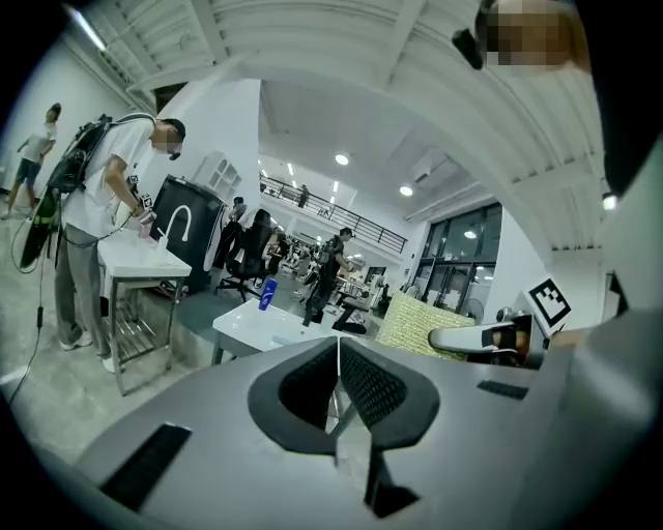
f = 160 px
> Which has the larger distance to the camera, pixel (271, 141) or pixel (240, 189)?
pixel (271, 141)
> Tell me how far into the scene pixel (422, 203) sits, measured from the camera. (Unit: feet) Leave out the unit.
20
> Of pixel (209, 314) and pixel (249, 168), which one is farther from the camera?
pixel (249, 168)
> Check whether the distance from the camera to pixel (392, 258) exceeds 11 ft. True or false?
true
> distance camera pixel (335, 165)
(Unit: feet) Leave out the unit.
19
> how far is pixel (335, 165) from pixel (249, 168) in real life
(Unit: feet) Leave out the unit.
13
